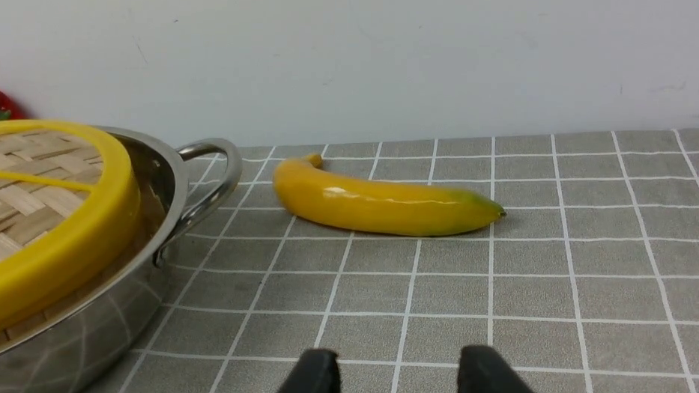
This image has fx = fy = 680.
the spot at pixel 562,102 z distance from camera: 21.5 inches.
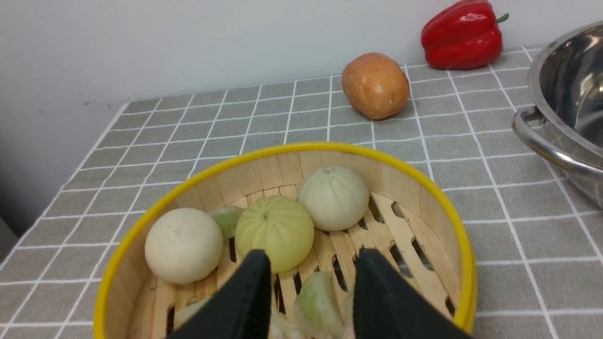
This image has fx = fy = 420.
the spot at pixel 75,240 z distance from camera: 13.2 inches.
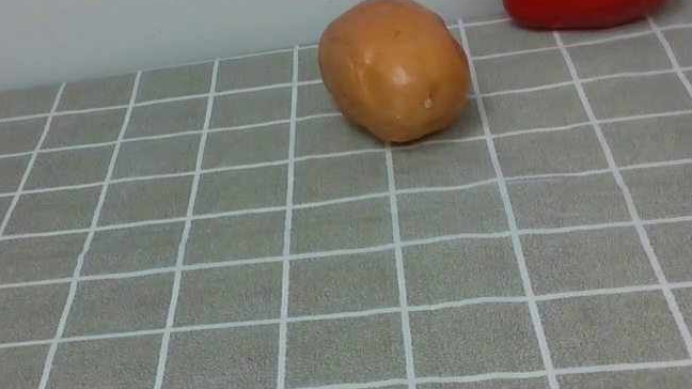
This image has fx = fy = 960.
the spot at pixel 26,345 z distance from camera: 13.1 inches.
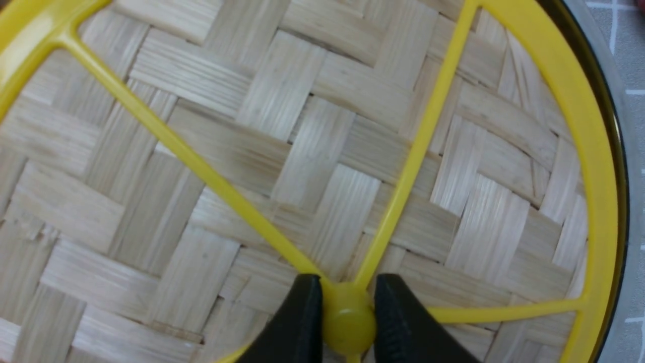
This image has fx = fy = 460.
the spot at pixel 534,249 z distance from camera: 5.0 inches.
